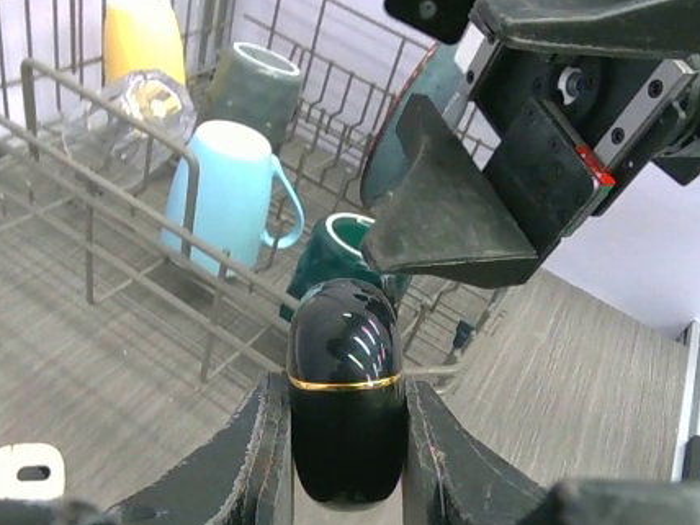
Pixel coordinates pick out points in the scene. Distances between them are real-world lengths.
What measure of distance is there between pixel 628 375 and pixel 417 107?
0.480 m

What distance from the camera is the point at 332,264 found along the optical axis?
0.461 metres

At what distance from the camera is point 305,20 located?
2.699 feet

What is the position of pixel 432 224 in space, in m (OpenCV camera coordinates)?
(0.030, -0.013, 0.235)

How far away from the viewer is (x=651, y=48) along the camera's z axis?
0.183 m

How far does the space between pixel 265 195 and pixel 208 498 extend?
17.76 inches

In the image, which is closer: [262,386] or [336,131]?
[262,386]

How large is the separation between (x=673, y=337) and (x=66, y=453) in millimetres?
696

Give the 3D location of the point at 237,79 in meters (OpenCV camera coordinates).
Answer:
(-0.108, -0.176, 0.639)

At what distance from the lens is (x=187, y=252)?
0.397 meters

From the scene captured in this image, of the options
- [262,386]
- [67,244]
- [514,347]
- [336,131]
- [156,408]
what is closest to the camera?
[262,386]

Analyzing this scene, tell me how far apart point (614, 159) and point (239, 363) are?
0.362 m

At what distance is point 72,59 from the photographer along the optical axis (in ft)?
2.140

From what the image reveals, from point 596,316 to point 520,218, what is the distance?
507 millimetres

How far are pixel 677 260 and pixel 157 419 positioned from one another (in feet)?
1.997

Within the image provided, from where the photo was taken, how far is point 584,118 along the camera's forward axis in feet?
0.811

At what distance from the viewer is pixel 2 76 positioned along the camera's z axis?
59.4 centimetres

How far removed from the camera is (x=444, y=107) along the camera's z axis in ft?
1.955

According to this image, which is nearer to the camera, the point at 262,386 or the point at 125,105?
the point at 262,386

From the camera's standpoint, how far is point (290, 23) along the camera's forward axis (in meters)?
0.833

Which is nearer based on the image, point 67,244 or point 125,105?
point 125,105

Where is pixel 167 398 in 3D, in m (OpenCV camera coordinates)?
(-0.135, 0.101, 0.473)

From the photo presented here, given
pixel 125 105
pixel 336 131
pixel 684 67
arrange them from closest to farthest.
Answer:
pixel 684 67
pixel 125 105
pixel 336 131
